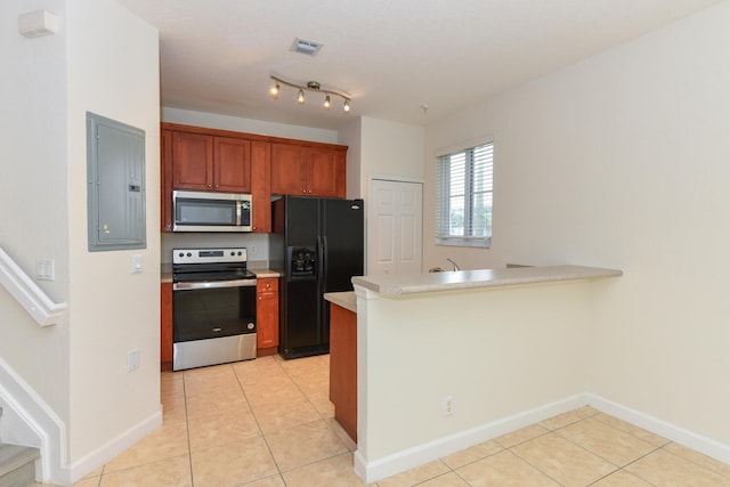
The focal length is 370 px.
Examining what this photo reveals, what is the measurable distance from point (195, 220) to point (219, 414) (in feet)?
6.42

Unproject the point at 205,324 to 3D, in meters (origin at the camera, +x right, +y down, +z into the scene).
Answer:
(-1.57, 0.80, 3.64)

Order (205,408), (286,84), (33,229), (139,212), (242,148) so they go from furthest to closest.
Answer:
(242,148)
(286,84)
(205,408)
(139,212)
(33,229)

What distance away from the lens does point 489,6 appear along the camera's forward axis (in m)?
2.20

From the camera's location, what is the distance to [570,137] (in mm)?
2959

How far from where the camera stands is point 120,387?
2.25 m

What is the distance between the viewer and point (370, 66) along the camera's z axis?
304 centimetres

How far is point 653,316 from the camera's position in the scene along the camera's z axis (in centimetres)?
251

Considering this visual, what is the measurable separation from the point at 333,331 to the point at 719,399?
2.40m

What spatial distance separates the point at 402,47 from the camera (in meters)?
2.71

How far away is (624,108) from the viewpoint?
2.62m

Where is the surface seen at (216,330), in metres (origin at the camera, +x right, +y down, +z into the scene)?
(-1.49, 0.87, 3.69)

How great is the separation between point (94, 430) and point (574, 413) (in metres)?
3.16

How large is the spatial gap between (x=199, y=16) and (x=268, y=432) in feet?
8.95

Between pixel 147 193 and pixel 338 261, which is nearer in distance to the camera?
pixel 147 193

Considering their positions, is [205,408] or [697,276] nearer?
[697,276]

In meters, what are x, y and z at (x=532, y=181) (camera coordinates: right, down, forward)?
(1.49, -0.55, 3.29)

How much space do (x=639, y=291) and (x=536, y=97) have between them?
1.80m

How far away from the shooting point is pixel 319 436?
2.41m

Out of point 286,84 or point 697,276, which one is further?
point 286,84

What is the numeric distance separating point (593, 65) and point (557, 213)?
115cm

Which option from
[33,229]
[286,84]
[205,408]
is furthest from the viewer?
[286,84]

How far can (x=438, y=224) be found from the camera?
4531 mm
